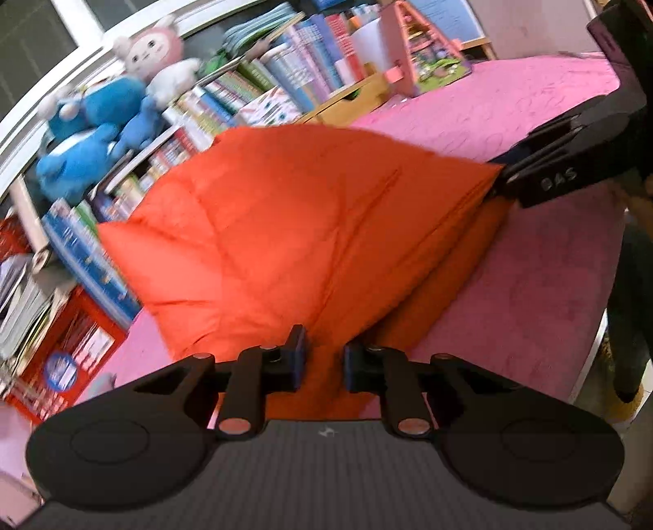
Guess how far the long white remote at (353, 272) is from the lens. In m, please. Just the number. not found
